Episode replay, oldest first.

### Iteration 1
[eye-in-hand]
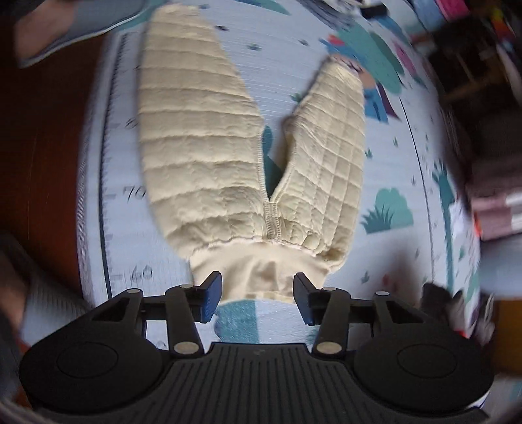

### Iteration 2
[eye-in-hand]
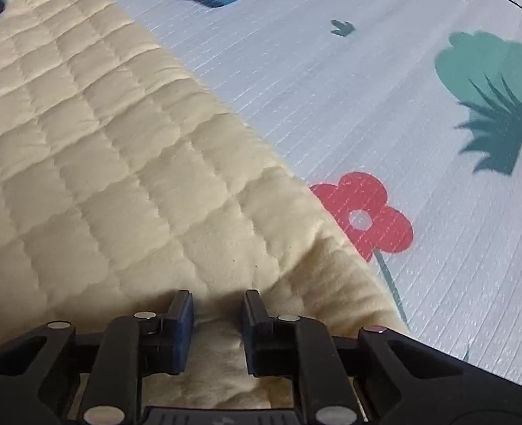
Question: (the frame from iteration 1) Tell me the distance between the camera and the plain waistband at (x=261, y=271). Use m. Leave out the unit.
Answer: 0.330


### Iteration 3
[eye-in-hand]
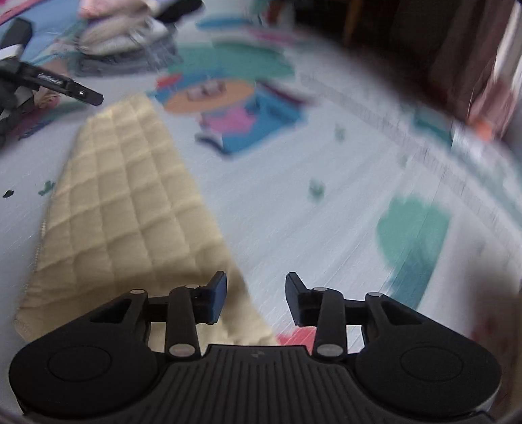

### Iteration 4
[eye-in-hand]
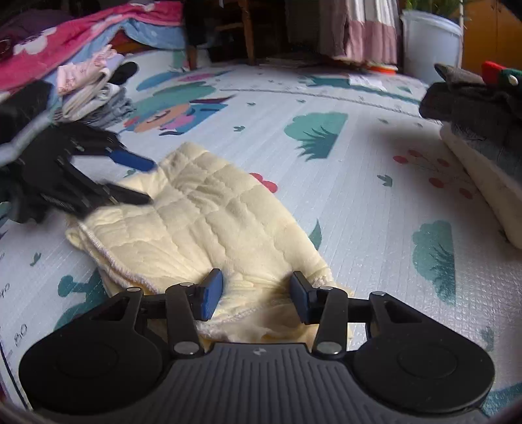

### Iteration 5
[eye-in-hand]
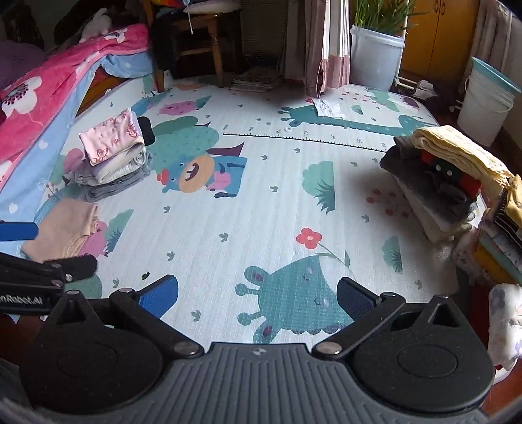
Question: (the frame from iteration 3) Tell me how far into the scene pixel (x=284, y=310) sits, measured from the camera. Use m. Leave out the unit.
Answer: 0.185

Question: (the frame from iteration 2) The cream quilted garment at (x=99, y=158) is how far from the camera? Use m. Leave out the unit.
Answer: 0.164

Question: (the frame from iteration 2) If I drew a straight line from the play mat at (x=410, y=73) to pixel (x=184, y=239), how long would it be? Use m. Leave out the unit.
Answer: 0.216

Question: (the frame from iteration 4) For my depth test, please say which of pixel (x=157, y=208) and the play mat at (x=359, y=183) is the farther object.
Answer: play mat at (x=359, y=183)

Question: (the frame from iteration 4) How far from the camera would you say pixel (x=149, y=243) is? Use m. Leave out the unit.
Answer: 0.154

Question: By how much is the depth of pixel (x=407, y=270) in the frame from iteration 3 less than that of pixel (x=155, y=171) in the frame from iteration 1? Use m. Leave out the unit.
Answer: 0.060

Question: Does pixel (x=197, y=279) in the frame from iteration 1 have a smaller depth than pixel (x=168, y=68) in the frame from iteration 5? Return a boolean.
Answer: true

